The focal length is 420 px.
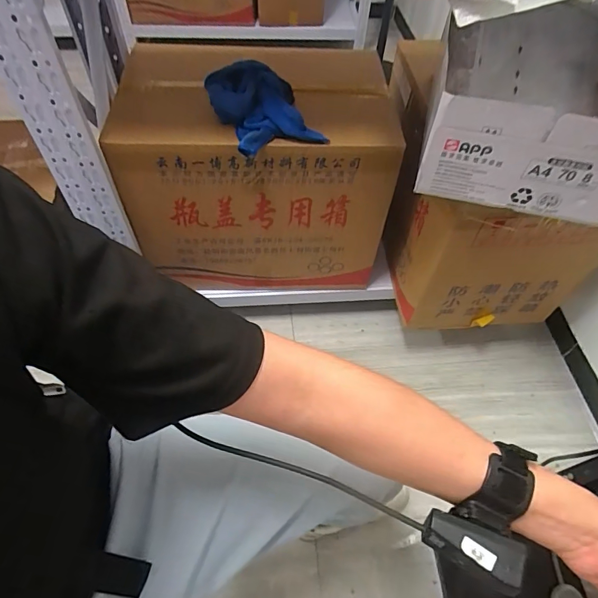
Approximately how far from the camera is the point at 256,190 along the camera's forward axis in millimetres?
888

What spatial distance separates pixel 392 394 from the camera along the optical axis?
1.082ft

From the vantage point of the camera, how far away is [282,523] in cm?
50.4

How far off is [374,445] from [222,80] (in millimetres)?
728

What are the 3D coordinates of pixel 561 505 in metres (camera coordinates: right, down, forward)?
(0.196, 0.154, 0.315)

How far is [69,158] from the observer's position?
757mm

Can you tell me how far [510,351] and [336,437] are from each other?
1093 millimetres

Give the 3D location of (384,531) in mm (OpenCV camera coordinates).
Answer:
(194, 526, 953)

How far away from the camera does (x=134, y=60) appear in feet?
3.438

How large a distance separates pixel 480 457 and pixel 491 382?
0.998 metres

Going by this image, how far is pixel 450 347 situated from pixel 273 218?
0.693 m

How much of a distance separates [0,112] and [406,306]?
91.7 cm

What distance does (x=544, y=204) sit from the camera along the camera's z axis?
0.684 meters

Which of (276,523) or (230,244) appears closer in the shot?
(276,523)

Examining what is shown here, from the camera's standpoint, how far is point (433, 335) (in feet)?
4.294

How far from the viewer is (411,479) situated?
1.105ft

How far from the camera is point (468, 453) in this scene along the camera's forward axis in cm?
32.7

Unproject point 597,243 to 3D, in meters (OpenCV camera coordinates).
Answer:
(0.598, -0.111, 0.846)

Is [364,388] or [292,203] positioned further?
[292,203]

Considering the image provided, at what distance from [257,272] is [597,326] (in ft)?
3.026

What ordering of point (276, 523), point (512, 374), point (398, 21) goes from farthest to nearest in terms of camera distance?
point (398, 21) > point (512, 374) > point (276, 523)

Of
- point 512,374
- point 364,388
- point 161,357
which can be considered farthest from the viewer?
point 512,374

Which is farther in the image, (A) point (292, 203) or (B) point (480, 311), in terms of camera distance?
(B) point (480, 311)
